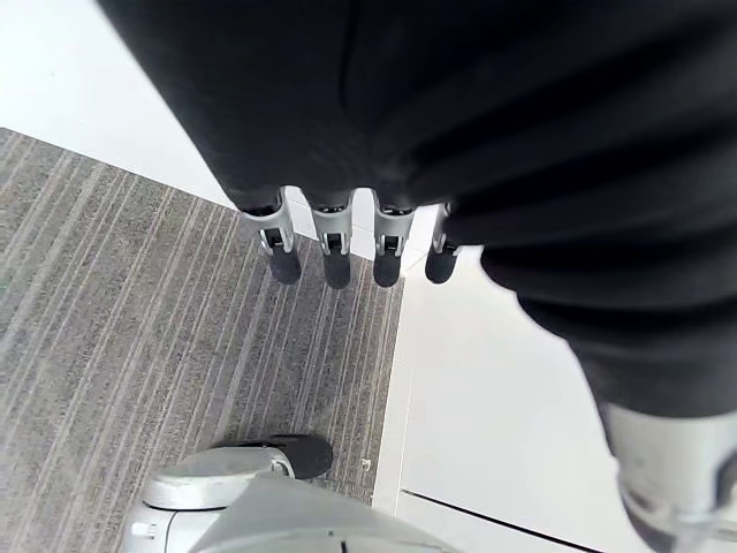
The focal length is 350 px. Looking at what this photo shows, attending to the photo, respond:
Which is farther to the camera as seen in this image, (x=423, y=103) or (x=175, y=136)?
(x=175, y=136)

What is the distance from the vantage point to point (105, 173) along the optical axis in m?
0.606

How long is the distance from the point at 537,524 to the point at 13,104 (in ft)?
2.927

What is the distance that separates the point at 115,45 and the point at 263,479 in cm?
50.8

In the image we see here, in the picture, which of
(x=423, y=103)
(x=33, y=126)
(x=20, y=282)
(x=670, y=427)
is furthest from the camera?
(x=33, y=126)

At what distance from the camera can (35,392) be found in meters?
0.484

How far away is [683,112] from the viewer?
48mm

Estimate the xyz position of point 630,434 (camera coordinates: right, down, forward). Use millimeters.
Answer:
(72, 42, 98)

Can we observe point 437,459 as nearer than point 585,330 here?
No

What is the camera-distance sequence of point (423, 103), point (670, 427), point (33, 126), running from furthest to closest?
point (33, 126) → point (670, 427) → point (423, 103)

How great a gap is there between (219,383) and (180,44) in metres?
0.593

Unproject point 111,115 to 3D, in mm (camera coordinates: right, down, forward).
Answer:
(-393, -253, 513)

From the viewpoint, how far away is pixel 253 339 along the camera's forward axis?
60.4cm

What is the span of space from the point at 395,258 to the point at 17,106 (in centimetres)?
72.2

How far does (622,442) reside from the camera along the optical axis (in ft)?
0.338

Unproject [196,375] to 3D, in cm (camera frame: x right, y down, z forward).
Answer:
(-29.0, 14.1, 55.9)

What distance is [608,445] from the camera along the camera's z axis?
0.114m

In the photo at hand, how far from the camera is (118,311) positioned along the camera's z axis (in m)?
0.548

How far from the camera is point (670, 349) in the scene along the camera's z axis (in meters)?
0.067

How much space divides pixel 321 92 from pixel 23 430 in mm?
665

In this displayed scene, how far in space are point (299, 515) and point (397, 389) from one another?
483 mm

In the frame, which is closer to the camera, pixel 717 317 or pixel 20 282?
pixel 717 317

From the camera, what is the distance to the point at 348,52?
5.5 centimetres
